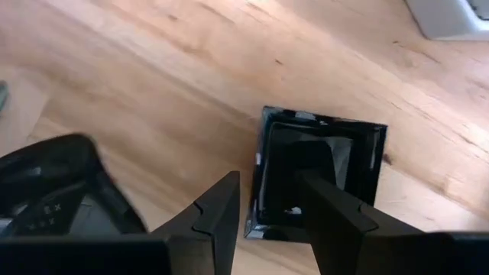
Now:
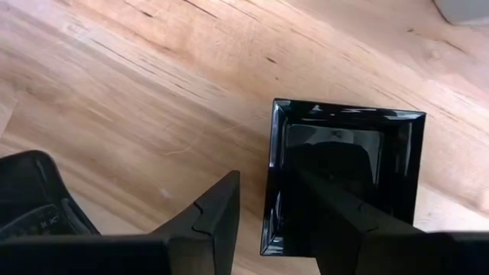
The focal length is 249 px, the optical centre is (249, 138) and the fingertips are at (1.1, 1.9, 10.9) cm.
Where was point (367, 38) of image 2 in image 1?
[360, 48]
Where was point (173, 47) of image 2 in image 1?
[195, 47]
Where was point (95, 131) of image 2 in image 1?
[122, 118]
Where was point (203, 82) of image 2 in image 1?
[219, 79]
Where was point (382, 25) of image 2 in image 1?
[372, 37]
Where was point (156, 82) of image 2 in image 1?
[178, 78]
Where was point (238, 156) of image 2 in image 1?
[247, 144]
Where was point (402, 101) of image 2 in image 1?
[386, 101]
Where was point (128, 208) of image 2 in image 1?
[143, 183]
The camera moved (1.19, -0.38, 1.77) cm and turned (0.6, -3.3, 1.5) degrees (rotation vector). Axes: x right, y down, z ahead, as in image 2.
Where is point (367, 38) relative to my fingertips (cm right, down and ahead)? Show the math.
Same point in image 1: (360, 48)
Lens distortion: small
With the camera's turn undone = (360, 48) rotated by (-0.6, 3.3, -1.5) degrees = (375, 45)
Disparity in x = 375 - 367 = 8 px, too small to triangulate
Depth ≈ 11.2 cm
Right of the camera = (x - centre x) × depth / focal length = (367 - 249) × 11.2 / 249 = 5.3 cm
Down from the camera = (y - centre y) × depth / focal length = (38 - 138) × 11.2 / 249 = -4.5 cm
From the fingertips = (right, down, depth) - fingertips = (5.3, -4.5, 11.2) - (1.1, 1.9, 10.9) = (4.2, -6.4, 0.3) cm
Would the fingertips close on that exact spot? no
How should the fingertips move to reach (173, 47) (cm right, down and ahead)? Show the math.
Same point in image 1: (195, 47)
Lens distortion: small
With the camera's turn undone = (195, 47) rotated by (-0.6, 3.3, -1.5) degrees = (208, 52)
Disparity in x = 208 - 173 = 35 px
Pixels from centre = 208 - 249 = -41 px
Depth = (focal length × move right - pixels from centre × move ahead) / disparity = (249 × 1.19 - (-41) × 1.77) / 35 = (296.31 - (-72.57)) / 35 = 368.88 / 35 = 10.5 cm
Right of the camera = (x - centre x) × depth / focal length = (173 - 249) × 10.5 / 249 = -3.2 cm
Down from the camera = (y - centre y) × depth / focal length = (47 - 138) × 10.5 / 249 = -3.8 cm
From the fingertips = (right, down, depth) - fingertips = (-3.2, -3.8, 10.5) - (1.1, 1.9, 10.9) = (-4.3, -5.7, -0.4) cm
Would the fingertips close on that exact spot? no
